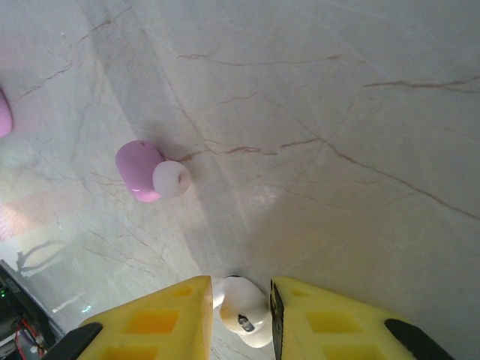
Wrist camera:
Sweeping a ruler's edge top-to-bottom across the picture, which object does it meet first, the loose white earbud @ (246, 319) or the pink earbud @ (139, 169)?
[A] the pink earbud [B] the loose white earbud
A
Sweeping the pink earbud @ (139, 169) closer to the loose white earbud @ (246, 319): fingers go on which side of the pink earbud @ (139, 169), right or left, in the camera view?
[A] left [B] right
A
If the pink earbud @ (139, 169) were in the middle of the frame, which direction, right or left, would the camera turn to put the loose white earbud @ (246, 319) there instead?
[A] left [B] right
B
